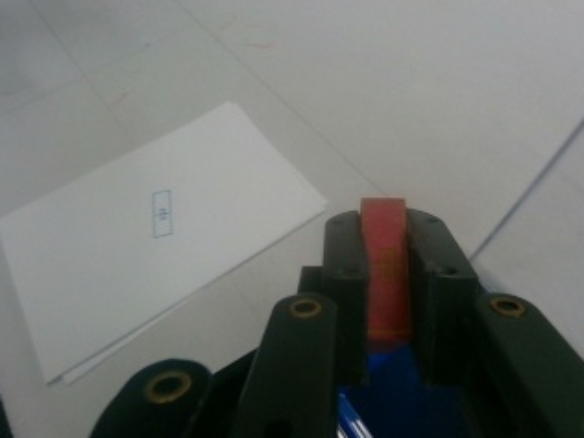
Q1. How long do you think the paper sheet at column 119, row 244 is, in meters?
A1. Approx. 0.152 m.

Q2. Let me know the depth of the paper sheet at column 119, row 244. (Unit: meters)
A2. Approx. 0.211 m.

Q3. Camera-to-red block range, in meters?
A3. Approx. 0.109 m.

